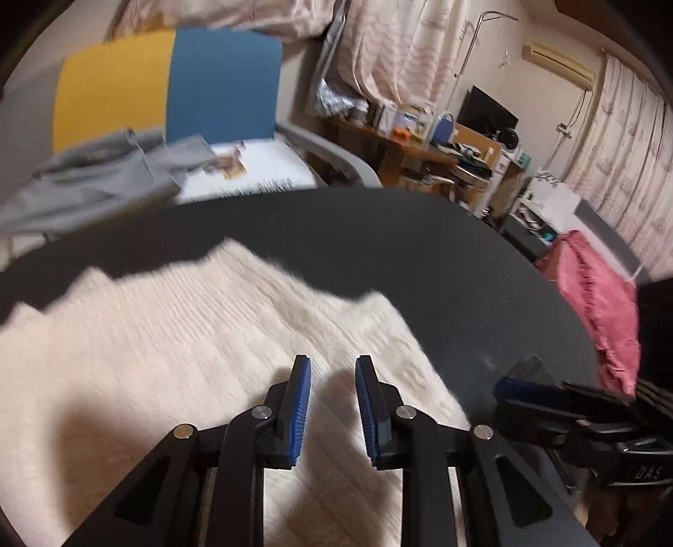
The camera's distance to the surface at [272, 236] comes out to 25 cm.
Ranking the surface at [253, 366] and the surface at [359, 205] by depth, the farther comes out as the surface at [359, 205].
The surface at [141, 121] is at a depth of 45 cm.
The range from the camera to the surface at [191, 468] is 5 cm.
